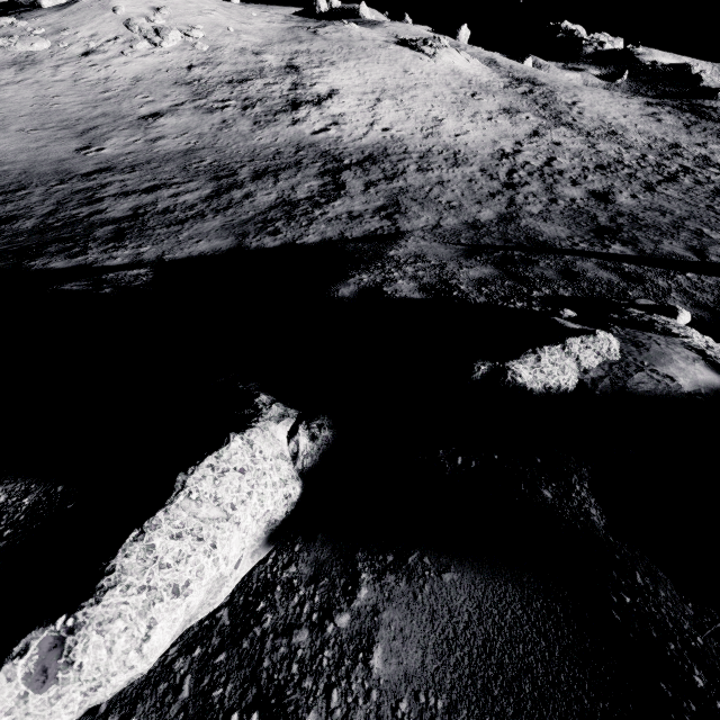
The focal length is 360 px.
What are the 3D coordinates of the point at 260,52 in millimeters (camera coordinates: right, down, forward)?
(-7109, -21968, 25703)

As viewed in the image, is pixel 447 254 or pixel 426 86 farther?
pixel 426 86

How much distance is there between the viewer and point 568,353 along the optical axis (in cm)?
241

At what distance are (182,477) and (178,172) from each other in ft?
47.2

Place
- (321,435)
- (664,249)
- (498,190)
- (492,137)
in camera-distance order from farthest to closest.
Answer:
1. (492,137)
2. (498,190)
3. (664,249)
4. (321,435)

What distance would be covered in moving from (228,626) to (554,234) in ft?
33.4

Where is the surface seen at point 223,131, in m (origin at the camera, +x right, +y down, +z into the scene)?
(-6.12, -10.24, 16.11)

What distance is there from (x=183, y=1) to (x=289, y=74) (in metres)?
13.2

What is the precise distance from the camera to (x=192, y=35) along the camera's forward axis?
79.3ft

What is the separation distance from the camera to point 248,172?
41.7 ft

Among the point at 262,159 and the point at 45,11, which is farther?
the point at 45,11

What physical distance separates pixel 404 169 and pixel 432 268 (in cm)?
974

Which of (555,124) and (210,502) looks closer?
(210,502)

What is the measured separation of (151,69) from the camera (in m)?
20.8

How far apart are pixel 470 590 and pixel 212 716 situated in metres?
0.98

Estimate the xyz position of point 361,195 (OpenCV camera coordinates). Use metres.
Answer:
(0.06, -5.39, 11.77)

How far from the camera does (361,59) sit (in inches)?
1115

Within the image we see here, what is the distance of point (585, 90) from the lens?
121 ft

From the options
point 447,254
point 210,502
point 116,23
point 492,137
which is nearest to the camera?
point 210,502

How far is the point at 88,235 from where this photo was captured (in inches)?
327

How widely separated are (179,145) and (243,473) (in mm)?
17639

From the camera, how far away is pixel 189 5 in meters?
27.4

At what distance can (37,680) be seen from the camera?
2.35ft
